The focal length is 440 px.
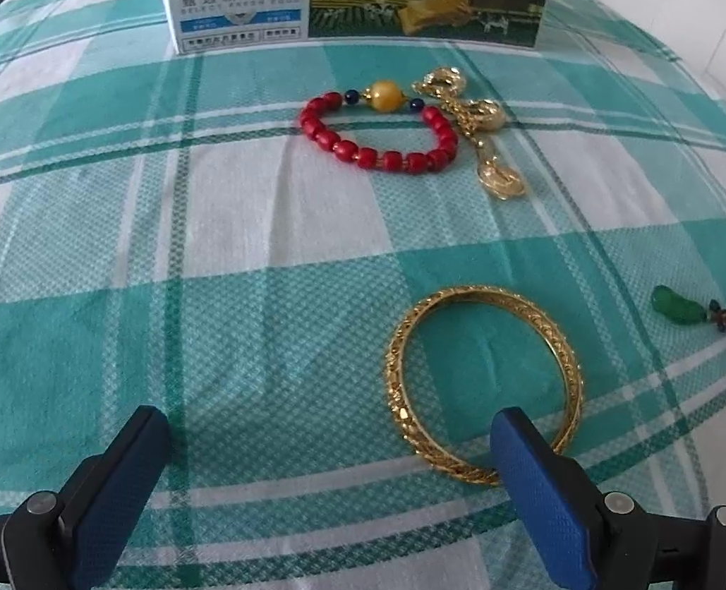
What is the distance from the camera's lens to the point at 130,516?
7.9cm

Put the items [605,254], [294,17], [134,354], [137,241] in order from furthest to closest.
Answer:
[294,17] → [605,254] → [137,241] → [134,354]

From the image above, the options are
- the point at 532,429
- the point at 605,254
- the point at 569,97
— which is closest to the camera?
the point at 532,429

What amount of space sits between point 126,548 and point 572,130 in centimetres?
28.5

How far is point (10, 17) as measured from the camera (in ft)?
0.958

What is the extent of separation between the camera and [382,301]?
14.3 centimetres

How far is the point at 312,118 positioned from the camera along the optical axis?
7.31 inches

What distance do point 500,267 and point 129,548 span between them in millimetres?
153

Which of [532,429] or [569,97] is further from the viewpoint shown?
[569,97]

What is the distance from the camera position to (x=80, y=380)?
113mm

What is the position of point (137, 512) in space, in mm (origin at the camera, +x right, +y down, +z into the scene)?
(-52, 51, 83)

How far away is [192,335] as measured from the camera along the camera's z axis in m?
0.127

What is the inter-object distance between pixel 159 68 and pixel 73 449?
218 mm

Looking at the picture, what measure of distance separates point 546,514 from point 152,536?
97 millimetres

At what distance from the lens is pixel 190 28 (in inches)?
8.45

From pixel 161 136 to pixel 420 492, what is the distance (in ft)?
0.600

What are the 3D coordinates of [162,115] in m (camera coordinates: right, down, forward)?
(-0.099, -0.091, 0.189)

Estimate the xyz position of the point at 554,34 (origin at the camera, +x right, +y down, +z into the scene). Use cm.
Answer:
(18.5, -24.1, 32.8)

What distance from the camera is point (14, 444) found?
0.096 metres

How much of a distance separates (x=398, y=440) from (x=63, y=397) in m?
0.103

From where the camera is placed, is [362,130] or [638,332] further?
[362,130]

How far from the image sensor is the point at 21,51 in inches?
9.26

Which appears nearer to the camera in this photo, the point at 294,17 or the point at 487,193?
the point at 487,193
